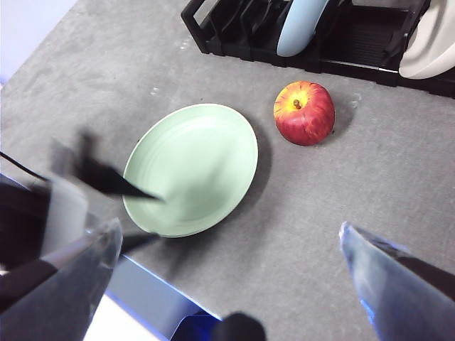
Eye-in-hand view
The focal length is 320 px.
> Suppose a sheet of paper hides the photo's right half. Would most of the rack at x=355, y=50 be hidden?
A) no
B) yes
B
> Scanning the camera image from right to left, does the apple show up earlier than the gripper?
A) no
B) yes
B
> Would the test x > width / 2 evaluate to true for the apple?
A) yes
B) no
A
